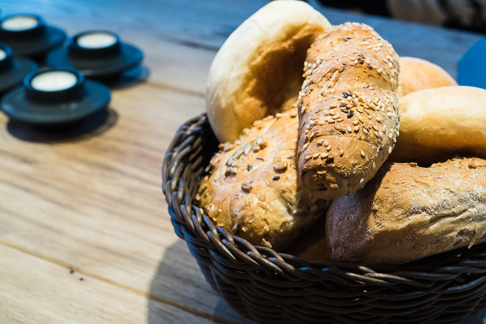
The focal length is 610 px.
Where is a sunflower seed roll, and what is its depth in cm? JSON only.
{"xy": [347, 110], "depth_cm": 34.4}
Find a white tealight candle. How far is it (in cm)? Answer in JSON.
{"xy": [54, 81], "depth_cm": 53.0}
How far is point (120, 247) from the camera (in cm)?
42.6
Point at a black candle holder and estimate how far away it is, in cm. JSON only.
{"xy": [96, 56], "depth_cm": 58.6}
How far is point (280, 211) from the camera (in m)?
0.368
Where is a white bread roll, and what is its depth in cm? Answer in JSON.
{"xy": [421, 76], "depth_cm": 41.6}
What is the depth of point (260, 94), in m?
0.425
